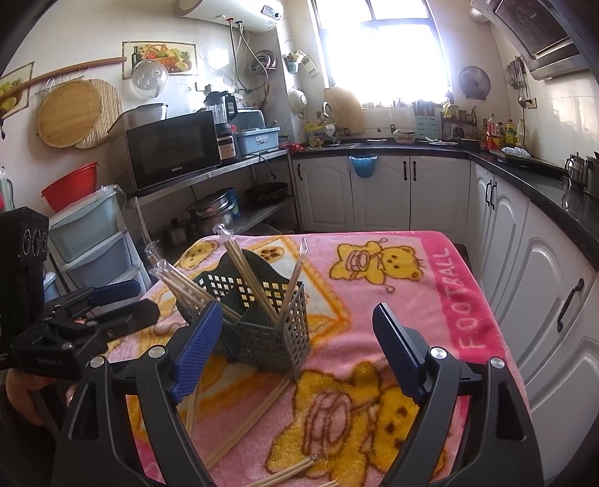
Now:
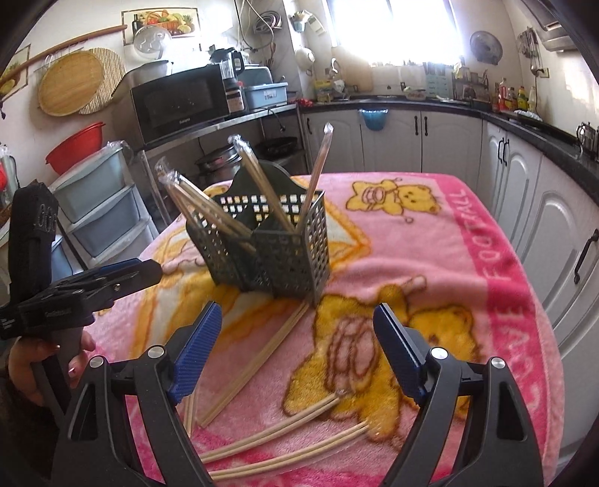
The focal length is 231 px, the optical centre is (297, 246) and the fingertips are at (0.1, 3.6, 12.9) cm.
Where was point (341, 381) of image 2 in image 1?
[315, 447]
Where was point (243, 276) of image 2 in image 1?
[229, 350]
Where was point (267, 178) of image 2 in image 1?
[251, 266]
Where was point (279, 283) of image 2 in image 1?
[262, 359]
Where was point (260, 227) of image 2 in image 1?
[245, 316]
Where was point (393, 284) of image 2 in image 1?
[368, 362]
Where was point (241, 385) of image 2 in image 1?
[230, 446]
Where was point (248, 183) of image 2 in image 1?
[234, 267]
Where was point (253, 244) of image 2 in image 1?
[237, 330]
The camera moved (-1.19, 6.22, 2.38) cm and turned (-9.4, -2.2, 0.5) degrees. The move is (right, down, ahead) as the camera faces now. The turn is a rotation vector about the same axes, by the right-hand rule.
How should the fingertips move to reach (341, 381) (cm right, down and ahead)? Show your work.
Match in image 1: (315, 447)
Lens distortion: large, but it mostly cancels out here
Without the rotation = (315, 447) rotated by (9.4, 2.2, -0.5) degrees = (323, 389)
Shift in x = 323 - 341 = -18 px
Pixels from centre = 323 - 297 = 26 px
Depth = (focal length × move right - pixels from centre × move ahead) / shift = (231 × (-1.19) - 26 × 2.38) / (-18) = (-274.89 - 61.88) / (-18) = -336.77 / (-18) = 18.7 cm
Right of the camera ≈ 4.1 cm
Down from the camera ≈ 12.7 cm
Offset = (right, down, depth) - fingertips = (4.1, 12.7, 18.7) - (0.1, 3.6, 12.9) = (4.0, 9.1, 5.8) cm
If I closed now, would that point be between the fingertips? no
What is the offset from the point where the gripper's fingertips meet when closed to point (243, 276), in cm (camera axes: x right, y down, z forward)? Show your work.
Match in image 1: (229, 350)
Lens distortion: too large to triangulate
Depth ≈ 30.8 cm
Right of the camera ≈ -7.4 cm
Down from the camera ≈ 4.1 cm
Offset = (right, down, depth) - fingertips = (-7.4, 4.1, 30.8) - (0.1, 3.6, 12.9) = (-7.5, 0.5, 17.9) cm
If I closed now, would that point be between the fingertips? no
